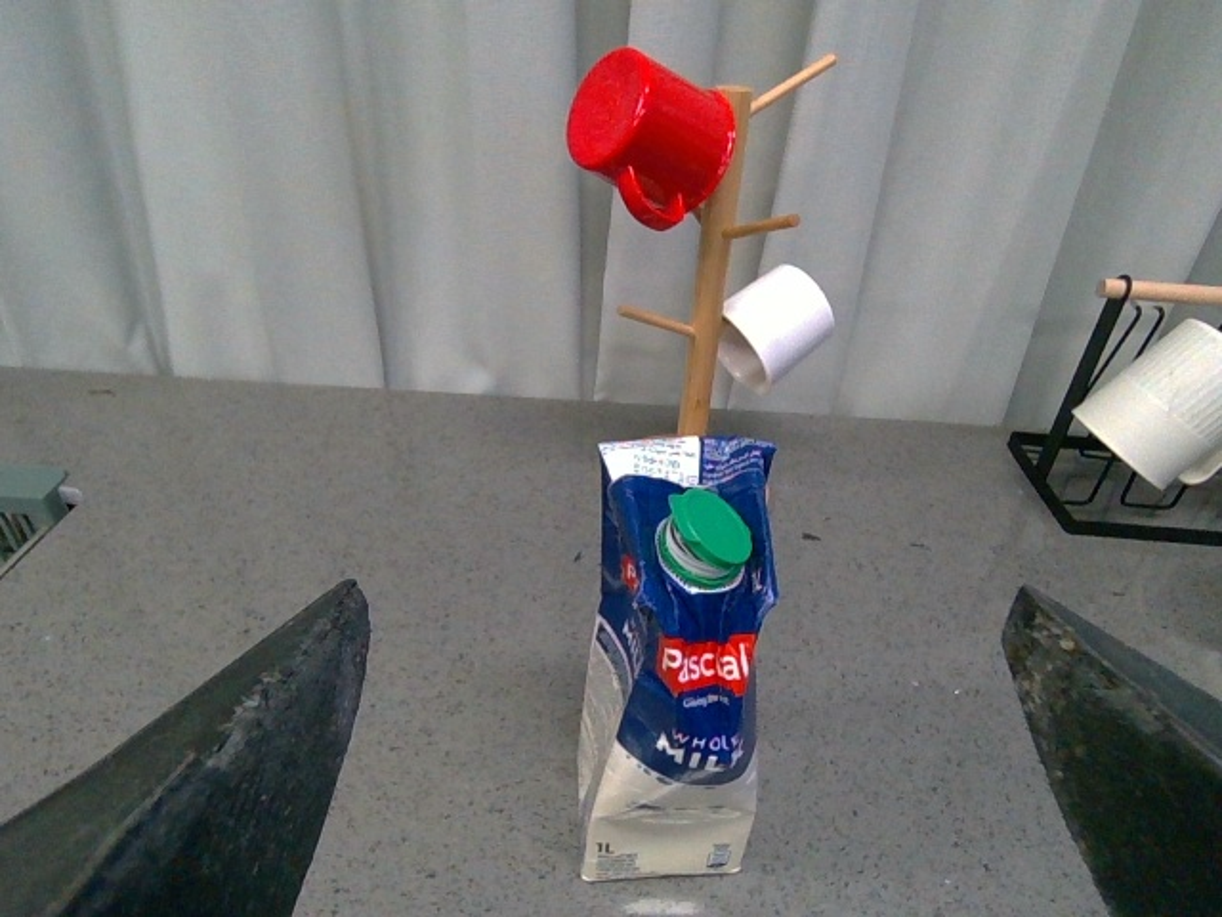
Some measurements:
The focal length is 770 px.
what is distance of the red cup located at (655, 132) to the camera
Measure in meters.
0.402 m
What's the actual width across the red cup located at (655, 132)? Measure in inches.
3.7 in
